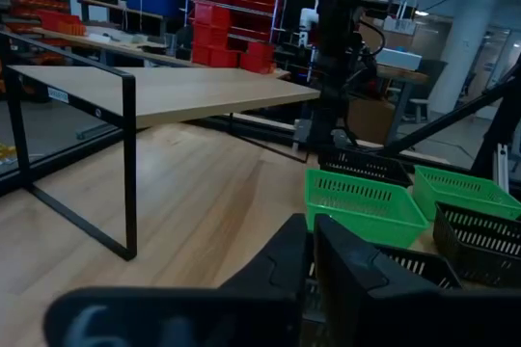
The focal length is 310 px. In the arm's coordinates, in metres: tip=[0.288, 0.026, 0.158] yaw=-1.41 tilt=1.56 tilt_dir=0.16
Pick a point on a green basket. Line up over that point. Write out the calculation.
Green basket: at (370, 205)
Where the gripper would land: below the image
Error right in the image ≈ 0.143 m
Error up in the image ≈ 0.334 m
Image right, in the arm's axes = (cos(yaw), sin(yaw)) = (cos(-1.41), sin(-1.41)) = (0.160, -0.987)
Image up, in the arm's axes = (-sin(yaw), cos(yaw)) = (0.987, 0.160)
Move = error right * image right + error up * image up = 0.143 * (0.160, -0.987) + 0.334 * (0.987, 0.160) = (0.353, -0.088) m
Target = tip + move = (0.288, 0.026) + (0.353, -0.088) = (0.641, -0.062) m
Distance to move = sqrt(0.353^2 + (-0.088)^2) = 0.364 m
Lined up already (within 0.02 m)? 0.364 >= 0.02, so no
